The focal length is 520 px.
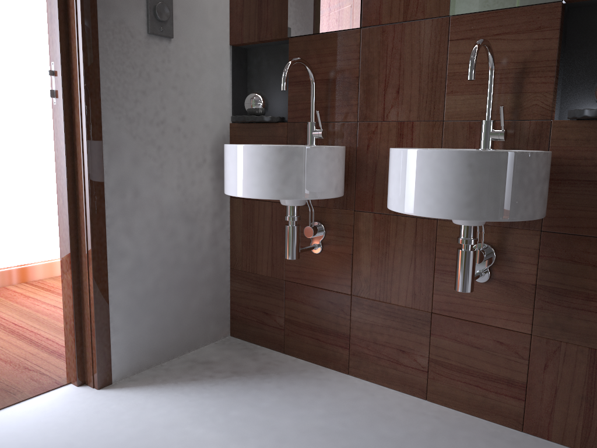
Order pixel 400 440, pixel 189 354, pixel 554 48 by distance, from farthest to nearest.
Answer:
pixel 189 354 > pixel 400 440 > pixel 554 48

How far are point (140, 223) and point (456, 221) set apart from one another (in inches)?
43.9

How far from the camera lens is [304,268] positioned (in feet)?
6.72

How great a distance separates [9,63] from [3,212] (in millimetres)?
855

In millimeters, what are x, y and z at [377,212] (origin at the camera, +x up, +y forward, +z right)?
(40, 1826, 279)

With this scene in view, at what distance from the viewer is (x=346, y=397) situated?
5.93ft

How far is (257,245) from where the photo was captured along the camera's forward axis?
86.2 inches

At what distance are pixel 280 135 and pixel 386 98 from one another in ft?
1.57

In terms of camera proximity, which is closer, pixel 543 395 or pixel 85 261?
pixel 543 395

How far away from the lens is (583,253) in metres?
1.45

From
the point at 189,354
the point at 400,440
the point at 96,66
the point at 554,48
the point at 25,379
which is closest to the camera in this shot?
the point at 554,48

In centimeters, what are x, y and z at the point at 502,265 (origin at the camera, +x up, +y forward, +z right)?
(-13, 159, 63)

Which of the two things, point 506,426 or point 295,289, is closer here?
point 506,426

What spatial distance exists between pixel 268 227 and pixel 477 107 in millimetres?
950

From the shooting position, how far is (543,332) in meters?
1.54

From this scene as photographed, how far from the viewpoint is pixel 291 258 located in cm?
185

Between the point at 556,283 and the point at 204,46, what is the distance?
152 centimetres

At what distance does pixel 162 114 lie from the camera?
6.31 ft

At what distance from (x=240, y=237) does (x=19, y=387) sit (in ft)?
3.25

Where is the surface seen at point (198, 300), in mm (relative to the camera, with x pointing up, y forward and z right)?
(-319, 2171, -420)

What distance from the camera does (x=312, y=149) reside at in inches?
62.7

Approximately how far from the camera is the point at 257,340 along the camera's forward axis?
2.25 m

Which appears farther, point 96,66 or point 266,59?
point 266,59
